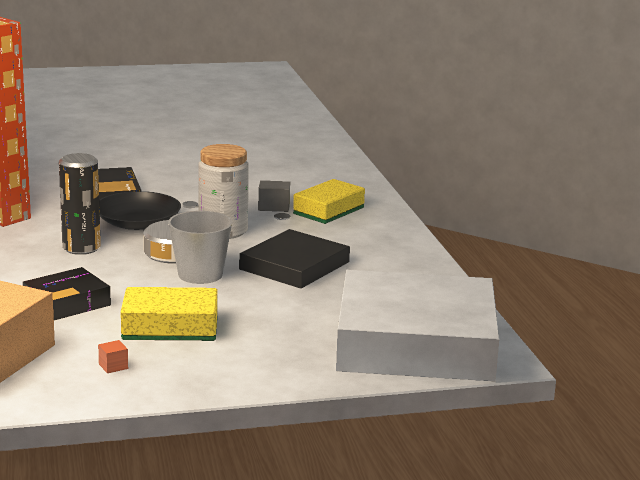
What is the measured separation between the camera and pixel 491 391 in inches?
59.95

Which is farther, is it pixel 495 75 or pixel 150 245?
pixel 495 75

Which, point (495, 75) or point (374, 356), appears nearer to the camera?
point (374, 356)

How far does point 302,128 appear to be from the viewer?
2.42 m

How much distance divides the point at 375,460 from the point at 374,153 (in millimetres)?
1560

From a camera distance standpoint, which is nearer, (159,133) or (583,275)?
(159,133)

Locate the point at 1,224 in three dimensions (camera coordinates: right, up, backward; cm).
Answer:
(-46.5, 2.3, -192.3)

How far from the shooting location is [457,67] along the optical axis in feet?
13.14

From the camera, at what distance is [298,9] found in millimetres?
4228

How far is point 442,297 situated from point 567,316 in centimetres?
208.8

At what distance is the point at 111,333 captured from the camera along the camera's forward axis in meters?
1.61

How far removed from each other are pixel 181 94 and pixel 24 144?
28.72 inches

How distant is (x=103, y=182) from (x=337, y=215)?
0.37 m

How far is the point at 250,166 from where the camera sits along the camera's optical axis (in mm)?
2212

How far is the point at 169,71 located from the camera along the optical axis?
9.082ft

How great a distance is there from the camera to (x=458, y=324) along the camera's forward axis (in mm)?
1536

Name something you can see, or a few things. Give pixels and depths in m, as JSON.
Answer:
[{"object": "bowl", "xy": [137, 209], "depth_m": 1.991}, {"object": "box", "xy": [73, 291], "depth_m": 1.653}]

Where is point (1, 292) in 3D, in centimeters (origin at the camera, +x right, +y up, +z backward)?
(-37.3, -6.2, -154.3)
